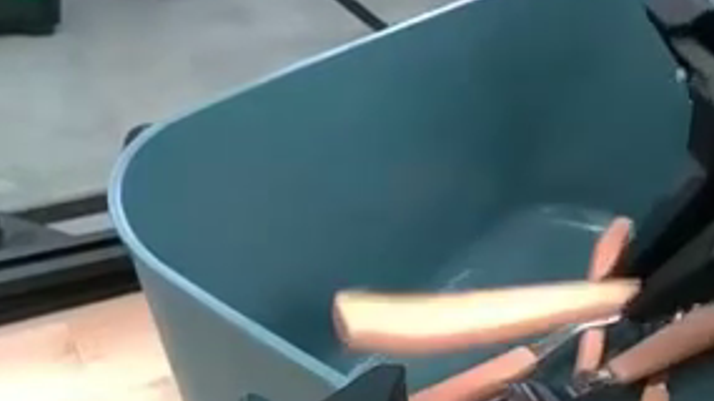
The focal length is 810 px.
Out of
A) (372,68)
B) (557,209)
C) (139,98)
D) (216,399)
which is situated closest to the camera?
(216,399)

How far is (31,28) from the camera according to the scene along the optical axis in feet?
7.273

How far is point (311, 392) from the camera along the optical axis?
162mm

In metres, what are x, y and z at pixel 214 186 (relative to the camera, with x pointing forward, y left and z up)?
(0.234, 0.037, 0.003)

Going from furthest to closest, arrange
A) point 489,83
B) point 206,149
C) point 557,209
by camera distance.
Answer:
point 557,209 → point 489,83 → point 206,149

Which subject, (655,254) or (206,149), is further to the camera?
(655,254)

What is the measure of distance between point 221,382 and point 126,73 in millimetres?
1987

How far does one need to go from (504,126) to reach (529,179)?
4.2 centimetres

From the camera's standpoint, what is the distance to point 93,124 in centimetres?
188.3

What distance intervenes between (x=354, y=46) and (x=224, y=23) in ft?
7.133

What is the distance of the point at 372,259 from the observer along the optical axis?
0.310 metres

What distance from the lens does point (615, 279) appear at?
0.925 feet

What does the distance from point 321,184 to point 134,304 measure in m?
0.116

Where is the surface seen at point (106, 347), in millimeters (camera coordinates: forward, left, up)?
(327, 92, -56)

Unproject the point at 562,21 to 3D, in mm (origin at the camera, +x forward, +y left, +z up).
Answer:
(343, -88, 77)

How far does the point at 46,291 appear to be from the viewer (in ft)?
1.137

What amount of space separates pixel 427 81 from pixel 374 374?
20.5cm

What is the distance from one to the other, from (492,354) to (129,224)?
15.0 centimetres

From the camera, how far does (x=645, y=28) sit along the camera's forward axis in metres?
0.353

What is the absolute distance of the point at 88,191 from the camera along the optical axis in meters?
1.673

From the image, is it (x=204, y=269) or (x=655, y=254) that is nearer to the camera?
(x=204, y=269)

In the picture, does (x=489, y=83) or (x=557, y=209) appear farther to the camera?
(x=557, y=209)

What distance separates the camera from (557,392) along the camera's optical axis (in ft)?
0.945
